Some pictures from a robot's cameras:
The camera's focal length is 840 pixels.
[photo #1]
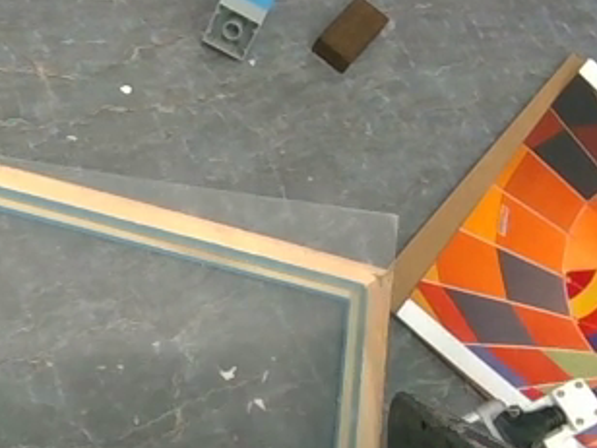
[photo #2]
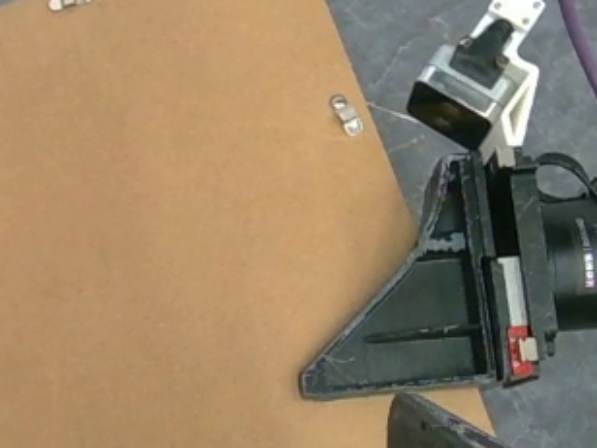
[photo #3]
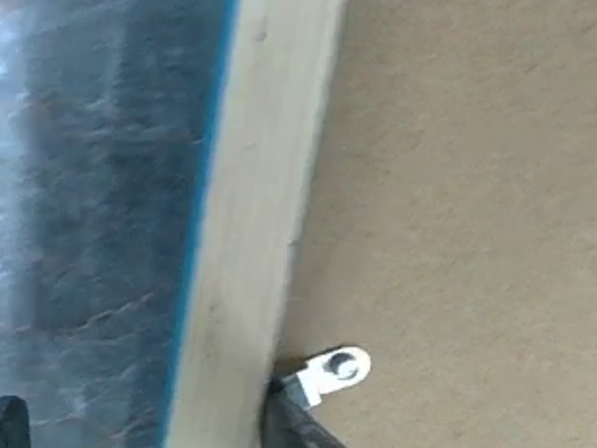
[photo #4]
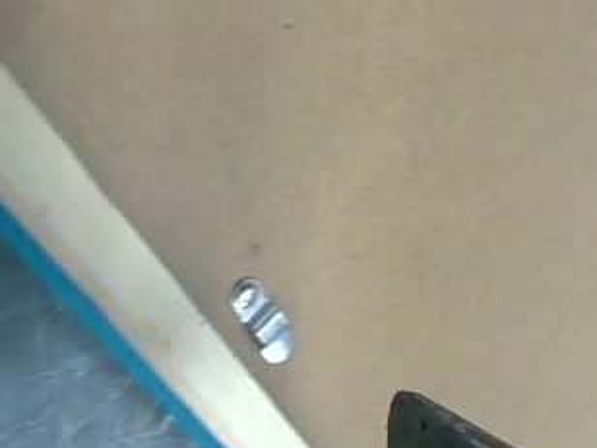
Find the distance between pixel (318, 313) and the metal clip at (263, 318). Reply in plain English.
A straight line from pixel (318, 313) to the metal clip at (263, 318) would be 18 mm long.
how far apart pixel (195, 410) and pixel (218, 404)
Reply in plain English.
distance from pixel (195, 410) to pixel (218, 404) is roughly 6 mm
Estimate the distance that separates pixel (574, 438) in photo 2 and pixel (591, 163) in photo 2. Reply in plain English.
Straight-line distance, pixel (574, 438) in photo 2 to pixel (591, 163) in photo 2: 209 mm.
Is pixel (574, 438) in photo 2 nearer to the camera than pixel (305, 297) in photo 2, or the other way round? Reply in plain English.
In the comparison between pixel (305, 297) in photo 2 and pixel (574, 438) in photo 2, the closer to the camera is pixel (305, 297) in photo 2.
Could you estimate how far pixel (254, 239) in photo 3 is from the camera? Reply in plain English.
From where the picture was taken, pixel (254, 239) in photo 3 is about 146 mm away.
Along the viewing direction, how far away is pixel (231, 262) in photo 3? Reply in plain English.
The distance between the lens and pixel (231, 262) in photo 3 is 147 mm.
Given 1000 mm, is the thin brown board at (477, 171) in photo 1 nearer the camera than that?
Yes.
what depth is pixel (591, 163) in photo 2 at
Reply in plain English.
From the look of it, pixel (591, 163) in photo 2 is 646 mm from the camera.
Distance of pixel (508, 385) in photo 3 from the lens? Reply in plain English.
From the look of it, pixel (508, 385) in photo 3 is 167 mm from the camera.
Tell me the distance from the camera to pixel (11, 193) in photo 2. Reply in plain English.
Pixel (11, 193) in photo 2 sits 403 mm from the camera.
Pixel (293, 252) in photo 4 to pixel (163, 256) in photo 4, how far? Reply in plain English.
The direct distance between pixel (293, 252) in photo 4 and pixel (163, 256) in photo 4 works out to 36 mm.
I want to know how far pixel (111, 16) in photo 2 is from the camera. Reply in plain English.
The depth of pixel (111, 16) in photo 2 is 429 mm.
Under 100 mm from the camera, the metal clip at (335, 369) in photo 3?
No.
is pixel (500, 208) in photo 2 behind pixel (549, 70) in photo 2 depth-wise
No.
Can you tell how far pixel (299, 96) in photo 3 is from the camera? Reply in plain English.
From where the picture was taken, pixel (299, 96) in photo 3 is about 140 mm away.
